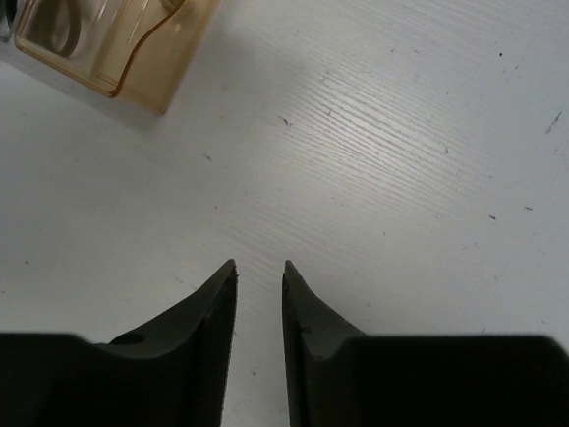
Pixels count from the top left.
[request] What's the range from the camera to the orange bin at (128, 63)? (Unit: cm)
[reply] 22.5
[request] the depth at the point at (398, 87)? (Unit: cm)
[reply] 26.0
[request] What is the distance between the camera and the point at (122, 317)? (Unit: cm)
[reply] 29.4
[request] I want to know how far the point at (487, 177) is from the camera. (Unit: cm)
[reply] 25.0
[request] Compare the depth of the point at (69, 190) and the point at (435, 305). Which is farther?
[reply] point at (69, 190)
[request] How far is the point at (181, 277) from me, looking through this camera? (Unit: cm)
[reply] 28.6
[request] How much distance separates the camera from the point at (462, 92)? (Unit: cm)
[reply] 25.3
